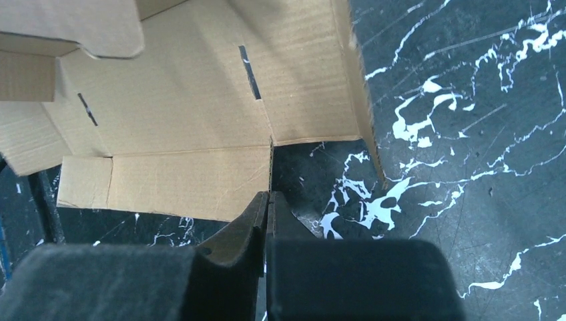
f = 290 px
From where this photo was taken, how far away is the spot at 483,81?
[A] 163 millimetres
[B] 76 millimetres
[A]
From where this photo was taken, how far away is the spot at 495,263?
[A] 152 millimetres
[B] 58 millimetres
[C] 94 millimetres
[A]
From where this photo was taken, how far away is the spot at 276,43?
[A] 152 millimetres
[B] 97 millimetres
[A]
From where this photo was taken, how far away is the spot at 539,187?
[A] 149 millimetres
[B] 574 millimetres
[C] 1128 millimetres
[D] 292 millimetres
[A]
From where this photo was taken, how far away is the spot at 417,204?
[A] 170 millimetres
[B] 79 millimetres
[A]
